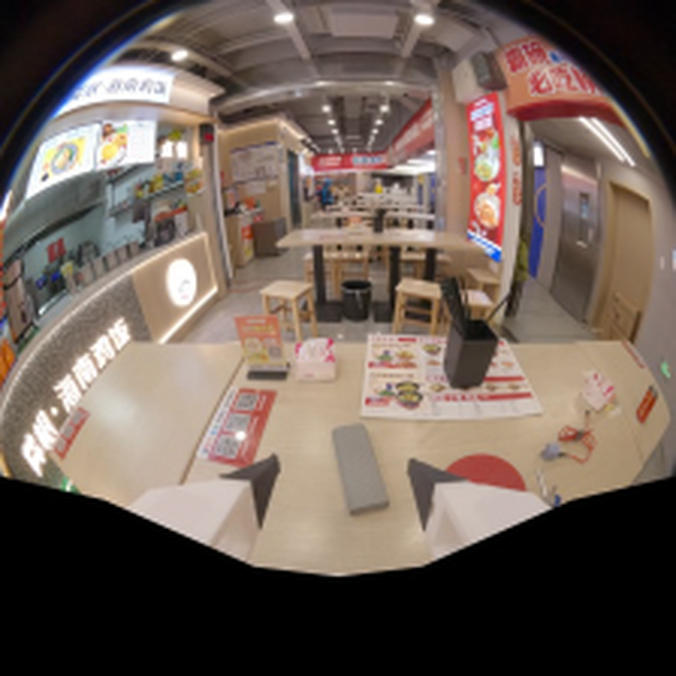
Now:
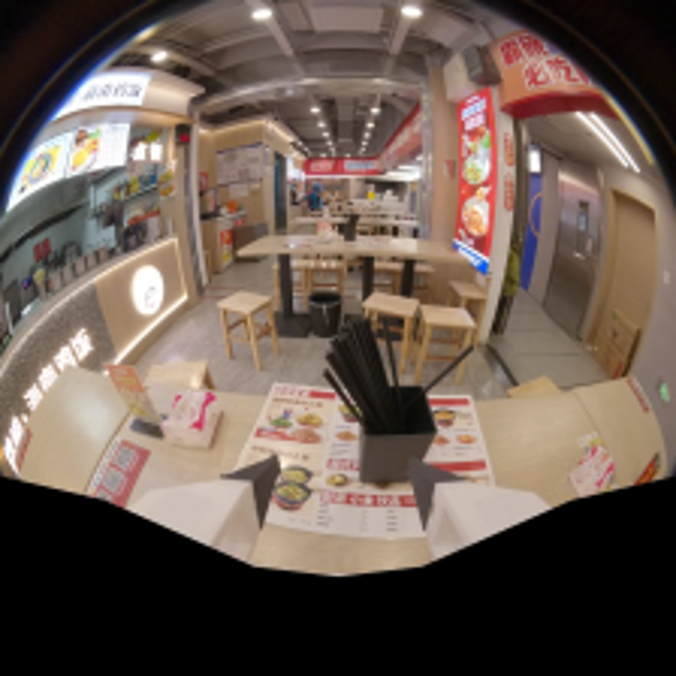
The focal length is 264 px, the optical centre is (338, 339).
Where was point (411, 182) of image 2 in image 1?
[418, 176]
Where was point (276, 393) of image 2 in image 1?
[373, 341]
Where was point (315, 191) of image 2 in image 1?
[325, 187]
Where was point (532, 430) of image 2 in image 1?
[550, 362]
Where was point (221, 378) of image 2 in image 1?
hidden
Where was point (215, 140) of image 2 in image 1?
[228, 139]
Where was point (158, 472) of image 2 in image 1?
[292, 404]
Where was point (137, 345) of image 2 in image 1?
[173, 335]
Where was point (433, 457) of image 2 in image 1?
[490, 373]
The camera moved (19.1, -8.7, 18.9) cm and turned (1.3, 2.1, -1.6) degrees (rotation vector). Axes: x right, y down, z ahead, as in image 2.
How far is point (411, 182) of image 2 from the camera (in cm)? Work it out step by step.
Same point in image 1: (418, 176)
Lens distortion: too large to triangulate
Depth ≈ 574.9 cm
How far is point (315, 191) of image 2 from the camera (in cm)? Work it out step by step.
Same point in image 1: (325, 187)
Lens distortion: too large to triangulate
Depth ≈ 659.0 cm
